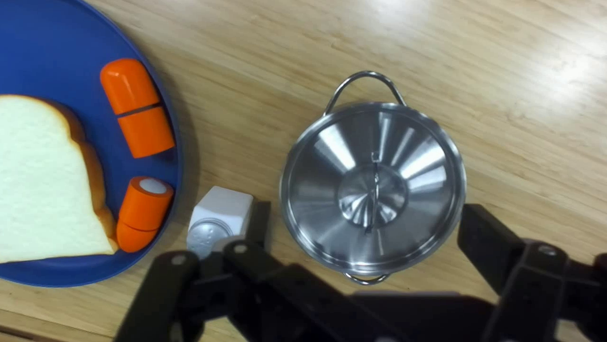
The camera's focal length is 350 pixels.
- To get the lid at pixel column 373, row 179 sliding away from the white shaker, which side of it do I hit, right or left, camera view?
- Left
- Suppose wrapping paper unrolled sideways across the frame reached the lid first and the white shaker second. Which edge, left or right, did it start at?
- Right
